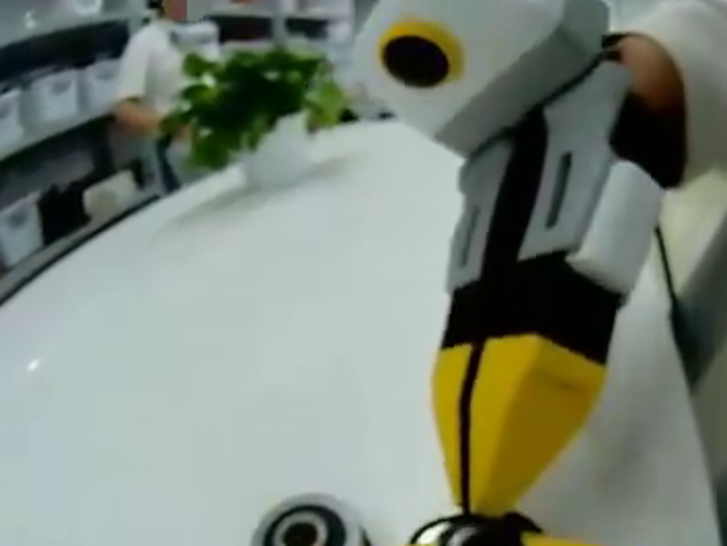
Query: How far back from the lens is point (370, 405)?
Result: 21.1 cm.
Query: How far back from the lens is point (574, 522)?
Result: 12.3 cm.
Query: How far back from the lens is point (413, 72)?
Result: 13.3 cm.
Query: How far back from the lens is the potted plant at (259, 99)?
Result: 72.8 cm.
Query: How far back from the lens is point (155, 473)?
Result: 20.0 cm.
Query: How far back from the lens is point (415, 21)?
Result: 11.7 cm.
